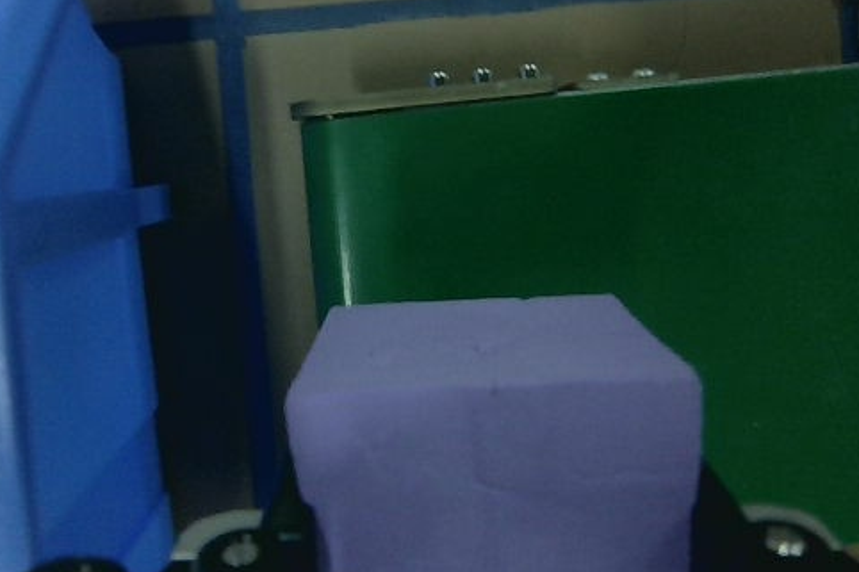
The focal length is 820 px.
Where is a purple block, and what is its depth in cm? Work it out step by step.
Location: (490, 441)
Endpoints: (289, 443), (701, 443)
Span in the image = 701 − 289 = 412 px
Actual span ≈ 6.4 cm
Distance = focal length × actual span / span in the image = 820 × 6.4 / 412 = 12.7 cm
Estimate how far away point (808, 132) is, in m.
0.250
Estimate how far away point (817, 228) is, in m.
0.250
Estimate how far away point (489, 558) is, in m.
0.131
